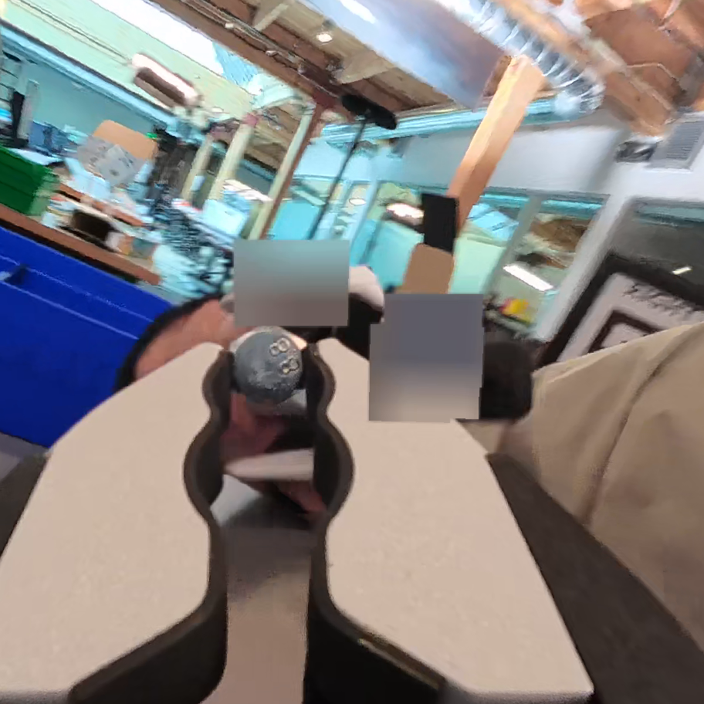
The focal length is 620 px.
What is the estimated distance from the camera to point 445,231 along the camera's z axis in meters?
2.659

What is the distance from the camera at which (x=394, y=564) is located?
76 millimetres

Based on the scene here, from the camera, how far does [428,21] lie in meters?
4.360

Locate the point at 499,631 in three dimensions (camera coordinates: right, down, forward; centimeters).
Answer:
(1.6, 3.1, 6.9)

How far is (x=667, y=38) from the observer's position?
4.468 metres

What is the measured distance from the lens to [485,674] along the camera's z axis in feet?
0.210

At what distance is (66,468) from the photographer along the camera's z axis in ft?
0.279

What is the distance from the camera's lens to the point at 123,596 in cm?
6.7

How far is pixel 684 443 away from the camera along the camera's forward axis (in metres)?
0.409

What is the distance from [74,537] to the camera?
74mm
